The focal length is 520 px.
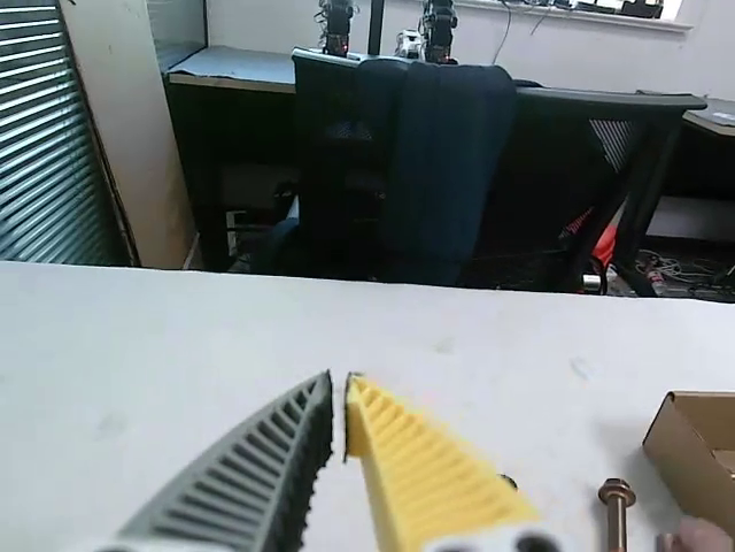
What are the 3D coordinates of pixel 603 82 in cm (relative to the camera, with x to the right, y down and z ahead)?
(84.9, -70.4, 188.0)

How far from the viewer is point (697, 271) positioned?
1.908 meters

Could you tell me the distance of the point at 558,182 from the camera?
0.635 metres

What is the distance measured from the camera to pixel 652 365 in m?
0.431

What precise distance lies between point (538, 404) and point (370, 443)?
12.37 inches

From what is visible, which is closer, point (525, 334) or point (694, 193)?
point (525, 334)

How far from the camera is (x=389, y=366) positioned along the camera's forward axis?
40.6 cm

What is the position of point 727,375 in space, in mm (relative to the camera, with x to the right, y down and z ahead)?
(296, 80, 427)

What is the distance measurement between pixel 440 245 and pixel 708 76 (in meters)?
1.894

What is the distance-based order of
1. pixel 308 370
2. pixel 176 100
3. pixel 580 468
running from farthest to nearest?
pixel 176 100
pixel 308 370
pixel 580 468

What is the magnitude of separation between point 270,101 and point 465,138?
1041mm

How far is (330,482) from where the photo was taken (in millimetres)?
310

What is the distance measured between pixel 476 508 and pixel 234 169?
152.6 centimetres

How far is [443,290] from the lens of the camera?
51.0 cm

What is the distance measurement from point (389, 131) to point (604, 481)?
1.178ft

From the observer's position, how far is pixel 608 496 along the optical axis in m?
0.304

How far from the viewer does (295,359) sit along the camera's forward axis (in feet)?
1.327

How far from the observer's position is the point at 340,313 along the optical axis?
46.3cm

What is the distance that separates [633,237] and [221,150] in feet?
4.644

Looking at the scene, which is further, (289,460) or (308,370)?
(308,370)

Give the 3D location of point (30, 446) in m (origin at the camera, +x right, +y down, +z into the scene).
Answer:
(-0.206, 0.103, 0.316)

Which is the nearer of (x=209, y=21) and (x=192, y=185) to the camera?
(x=192, y=185)

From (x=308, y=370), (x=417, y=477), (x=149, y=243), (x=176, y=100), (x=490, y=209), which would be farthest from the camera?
(x=176, y=100)
